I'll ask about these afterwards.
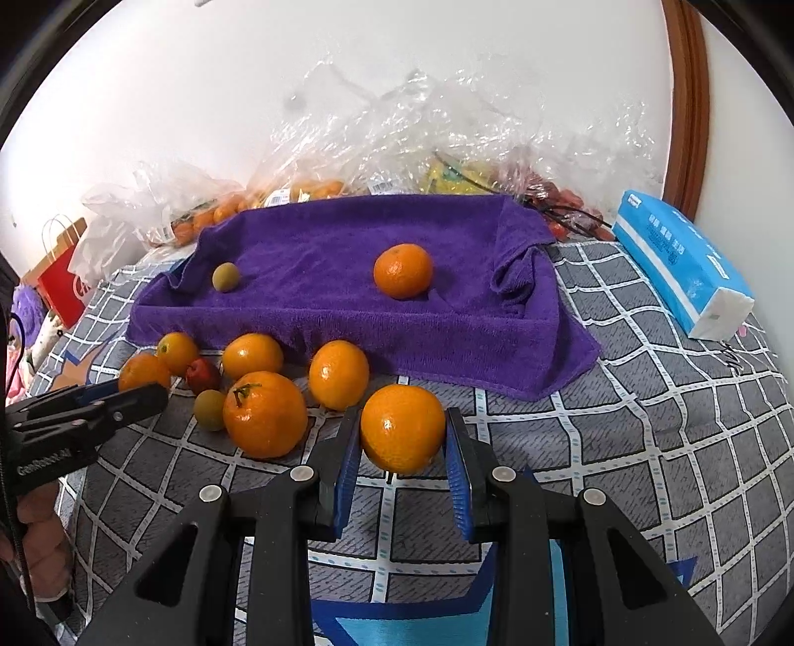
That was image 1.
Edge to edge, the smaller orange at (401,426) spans 3 cm.
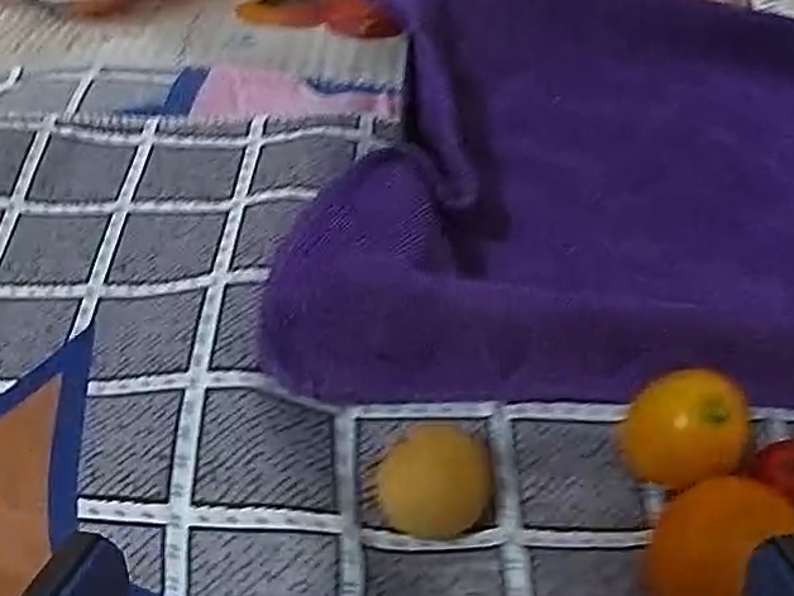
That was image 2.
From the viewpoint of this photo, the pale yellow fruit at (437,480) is 18 cm away.
